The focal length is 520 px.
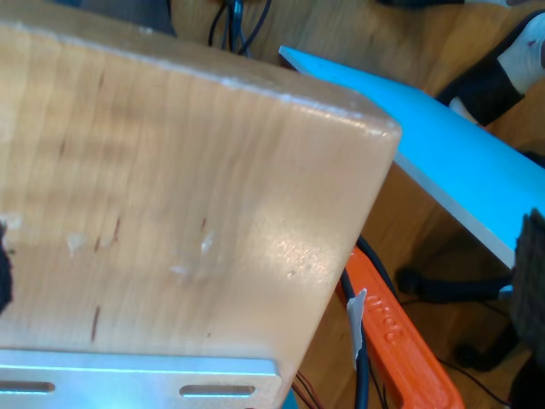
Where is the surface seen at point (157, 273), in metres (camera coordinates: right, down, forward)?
(-0.043, 0.025, 0.183)

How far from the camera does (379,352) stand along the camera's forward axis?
0.269 meters

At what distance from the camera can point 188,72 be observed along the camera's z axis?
0.154 m

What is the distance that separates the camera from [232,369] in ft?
0.680

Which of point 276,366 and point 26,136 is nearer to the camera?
point 26,136

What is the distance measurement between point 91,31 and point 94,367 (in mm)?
116

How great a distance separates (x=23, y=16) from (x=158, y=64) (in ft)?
0.122

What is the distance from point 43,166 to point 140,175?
28 mm

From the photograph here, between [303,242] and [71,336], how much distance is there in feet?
0.292

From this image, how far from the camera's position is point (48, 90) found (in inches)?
5.77

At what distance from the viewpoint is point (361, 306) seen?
0.257 m

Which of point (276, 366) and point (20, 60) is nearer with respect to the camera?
point (20, 60)

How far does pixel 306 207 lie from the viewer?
0.186 m

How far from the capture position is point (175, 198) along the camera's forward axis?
171mm

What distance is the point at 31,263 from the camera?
0.169 meters

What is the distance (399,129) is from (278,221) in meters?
0.054

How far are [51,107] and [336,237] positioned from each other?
0.348 feet

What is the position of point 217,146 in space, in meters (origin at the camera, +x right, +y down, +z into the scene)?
(-0.020, -0.018, 0.167)

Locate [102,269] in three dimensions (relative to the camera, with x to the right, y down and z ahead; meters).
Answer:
(-0.060, 0.023, 0.176)

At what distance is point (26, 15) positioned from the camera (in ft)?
0.470
